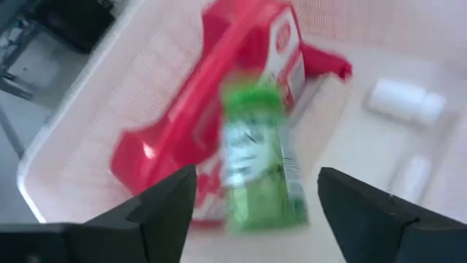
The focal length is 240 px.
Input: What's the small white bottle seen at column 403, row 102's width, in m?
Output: Probably around 0.052 meters.
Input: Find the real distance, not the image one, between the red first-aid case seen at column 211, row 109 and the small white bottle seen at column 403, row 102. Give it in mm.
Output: Looks like 247 millimeters.
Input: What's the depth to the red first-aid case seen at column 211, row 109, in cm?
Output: The red first-aid case seen at column 211, row 109 sits about 21.9 centimeters away.
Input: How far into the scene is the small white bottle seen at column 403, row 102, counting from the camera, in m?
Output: Depth: 0.295 meters.
